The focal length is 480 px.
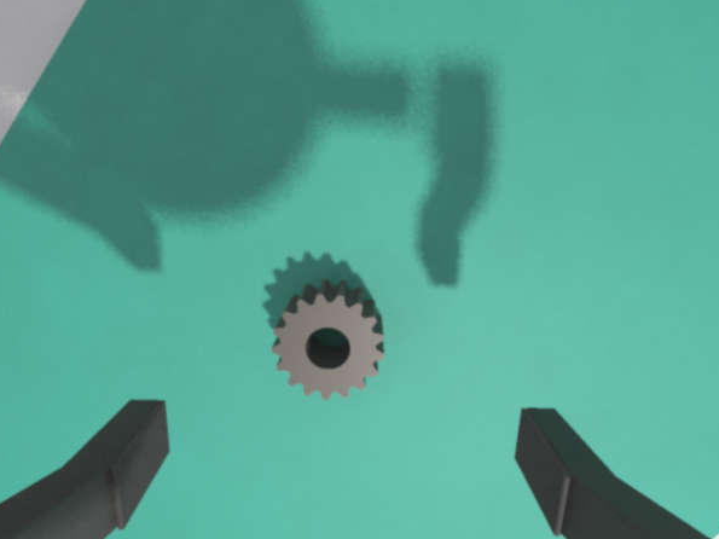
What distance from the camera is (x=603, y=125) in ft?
0.508

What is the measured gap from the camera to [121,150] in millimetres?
159

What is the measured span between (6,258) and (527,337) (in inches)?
7.37

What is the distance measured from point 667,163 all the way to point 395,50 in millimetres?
96

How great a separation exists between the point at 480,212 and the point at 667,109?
66 millimetres

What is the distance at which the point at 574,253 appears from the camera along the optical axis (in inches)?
6.48

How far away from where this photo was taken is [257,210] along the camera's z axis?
0.163m

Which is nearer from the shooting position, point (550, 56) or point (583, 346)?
point (550, 56)

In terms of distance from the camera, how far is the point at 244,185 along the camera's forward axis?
0.161 m

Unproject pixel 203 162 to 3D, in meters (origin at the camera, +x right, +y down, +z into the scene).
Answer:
(-0.052, -0.036, 0.160)

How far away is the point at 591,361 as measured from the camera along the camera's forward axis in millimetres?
174

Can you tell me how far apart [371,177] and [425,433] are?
0.098m

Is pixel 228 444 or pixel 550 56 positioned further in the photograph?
pixel 228 444

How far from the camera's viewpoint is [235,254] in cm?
16.7

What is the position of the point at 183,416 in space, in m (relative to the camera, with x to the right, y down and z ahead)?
(-0.068, 0.056, 0.182)

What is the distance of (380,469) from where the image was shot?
0.186 m
